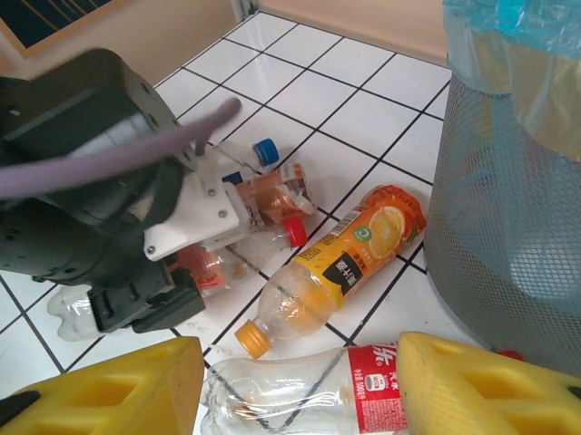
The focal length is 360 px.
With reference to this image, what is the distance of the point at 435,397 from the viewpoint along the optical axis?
0.070 m

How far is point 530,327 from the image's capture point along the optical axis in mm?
219

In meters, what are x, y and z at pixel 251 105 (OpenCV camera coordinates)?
(-0.057, -0.173, 0.535)

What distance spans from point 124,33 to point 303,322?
1.890ft

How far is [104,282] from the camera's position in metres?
0.231

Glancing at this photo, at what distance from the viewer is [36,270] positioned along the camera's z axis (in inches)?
7.43

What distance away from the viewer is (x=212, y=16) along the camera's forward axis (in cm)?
70.3

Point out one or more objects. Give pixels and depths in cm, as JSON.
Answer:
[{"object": "red-label bottle", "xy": [290, 401], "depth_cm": 30.6}]

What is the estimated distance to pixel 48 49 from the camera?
531mm

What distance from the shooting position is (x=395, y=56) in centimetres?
54.5

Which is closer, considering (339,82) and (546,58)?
(546,58)

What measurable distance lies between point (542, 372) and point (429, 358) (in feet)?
0.066

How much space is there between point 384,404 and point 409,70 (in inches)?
18.07

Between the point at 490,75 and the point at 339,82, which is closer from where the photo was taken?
the point at 490,75

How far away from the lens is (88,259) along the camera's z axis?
0.208m

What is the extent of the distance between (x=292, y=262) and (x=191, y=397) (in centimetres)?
23.8

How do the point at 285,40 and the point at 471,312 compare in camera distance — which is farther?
the point at 285,40

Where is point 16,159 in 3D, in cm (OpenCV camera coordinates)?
(-11.1, -2.5, 14.4)
